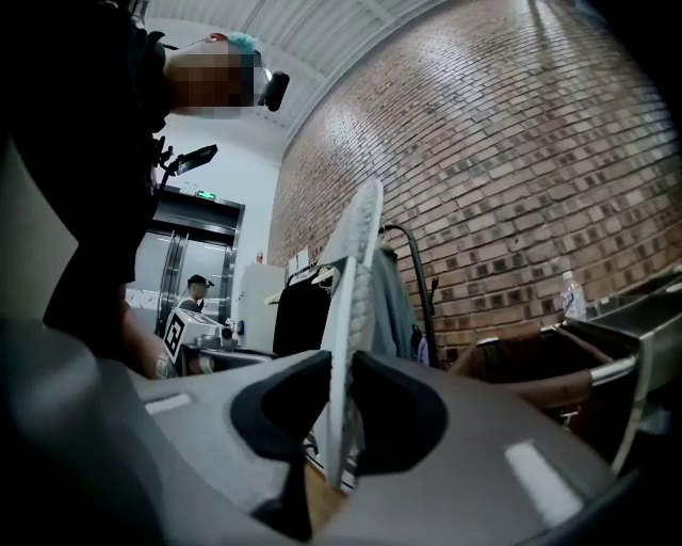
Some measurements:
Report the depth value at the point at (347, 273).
Its depth is about 121 mm.
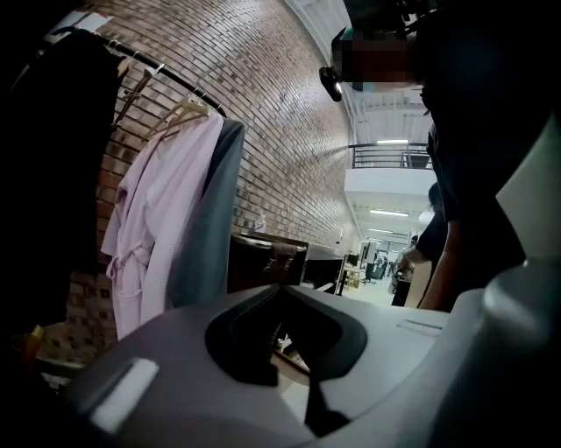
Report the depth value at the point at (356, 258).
Its depth is about 4669 mm.
